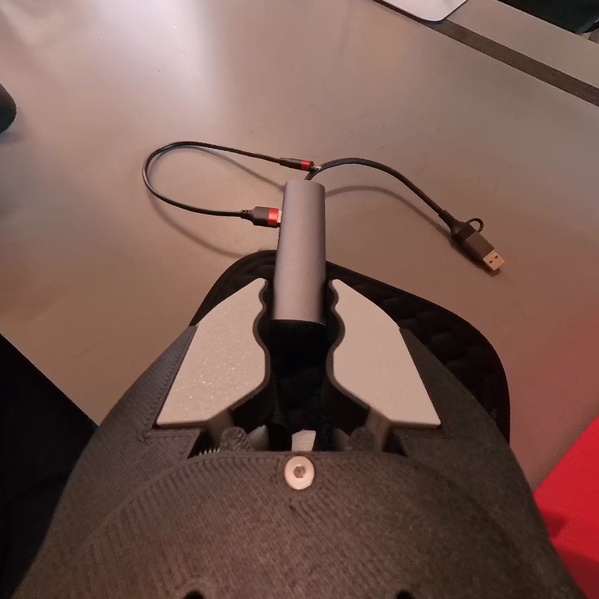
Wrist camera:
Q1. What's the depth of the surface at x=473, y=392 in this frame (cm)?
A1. It's about 13.5 centimetres away.

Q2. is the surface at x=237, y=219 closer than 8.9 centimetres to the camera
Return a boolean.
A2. false

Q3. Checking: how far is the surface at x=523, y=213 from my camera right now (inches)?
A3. 8.8 inches from the camera.

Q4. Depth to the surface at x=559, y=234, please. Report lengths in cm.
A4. It's about 21.7 centimetres away.

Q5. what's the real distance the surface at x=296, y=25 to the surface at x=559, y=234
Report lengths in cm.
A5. roughly 37.4 centimetres

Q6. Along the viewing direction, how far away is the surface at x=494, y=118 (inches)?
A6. The surface at x=494, y=118 sits about 10.9 inches away.

